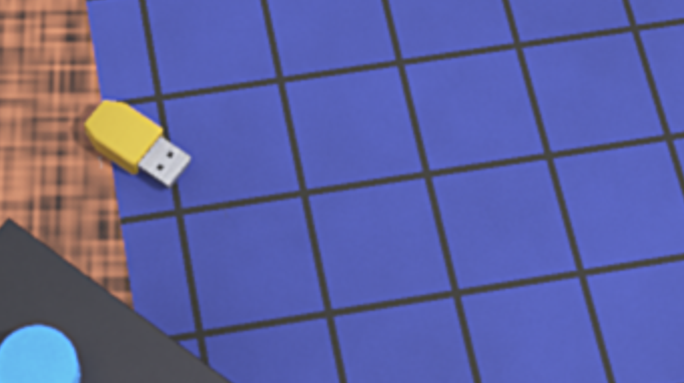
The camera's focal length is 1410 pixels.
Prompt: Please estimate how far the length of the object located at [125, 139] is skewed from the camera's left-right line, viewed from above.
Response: about 34°

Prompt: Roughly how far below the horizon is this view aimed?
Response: about 68°

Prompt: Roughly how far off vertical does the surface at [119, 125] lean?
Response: about 89°

